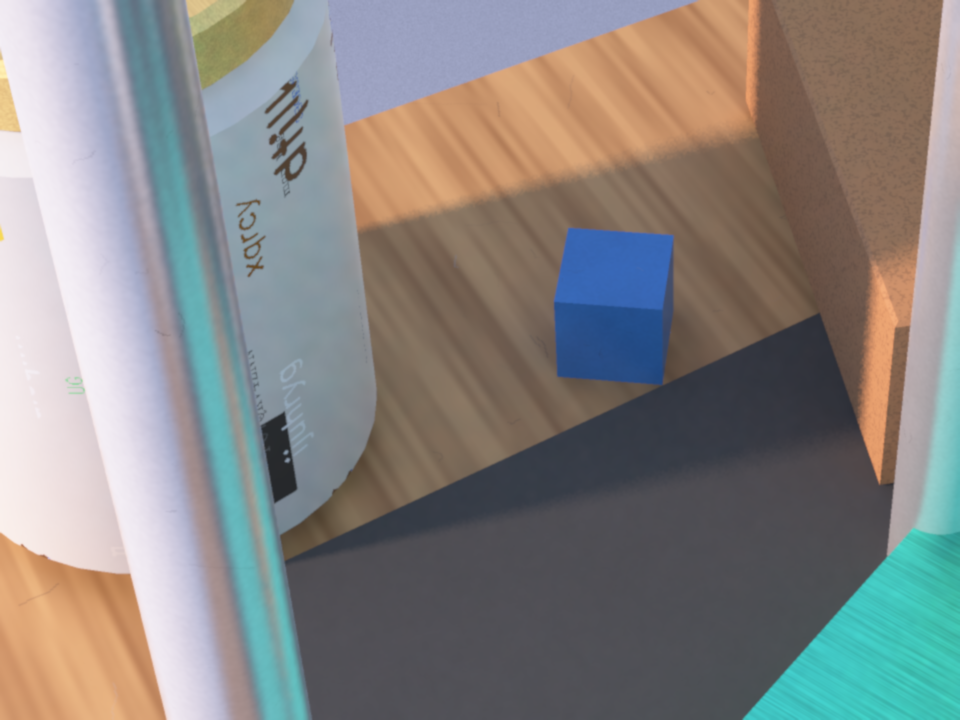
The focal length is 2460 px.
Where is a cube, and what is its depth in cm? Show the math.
Location: (614, 306)
Opposite edges: (608, 380), (618, 231)
Apparent size = √((618 - 608)² + (380 - 231)²) = 149 px
Real size ≈ 3.1 cm
Distance from the camera = focal length × real size / apparent size = 2460 × 3.1 / 149 = 51.2 cm
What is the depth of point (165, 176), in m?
0.22
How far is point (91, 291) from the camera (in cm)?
22.8
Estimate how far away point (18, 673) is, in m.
0.47
